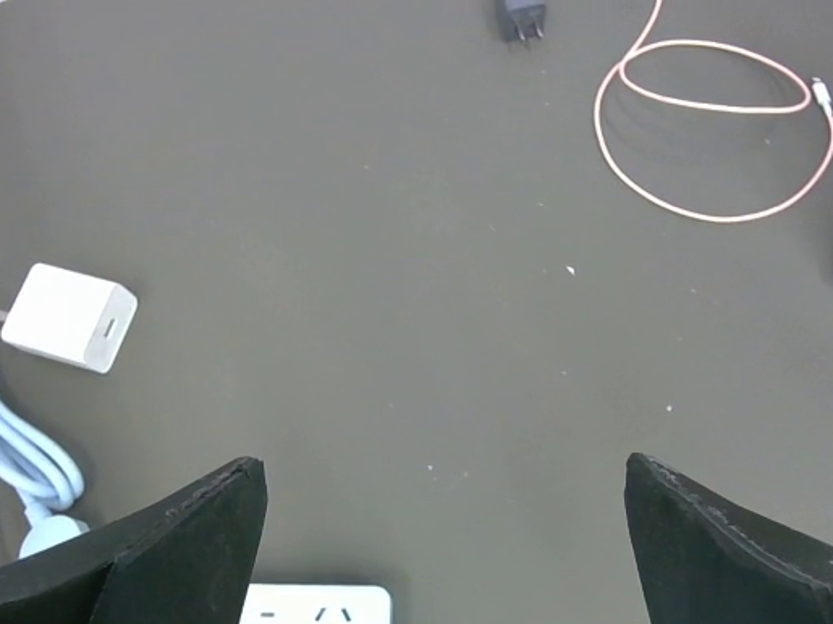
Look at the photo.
Right or left: which direction should I push the white cube adapter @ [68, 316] to widen its gap from the photo's centre line?
Answer:
left
Should the operator aim the camera further left or right to frame the white cube adapter in the middle?
Answer:
left
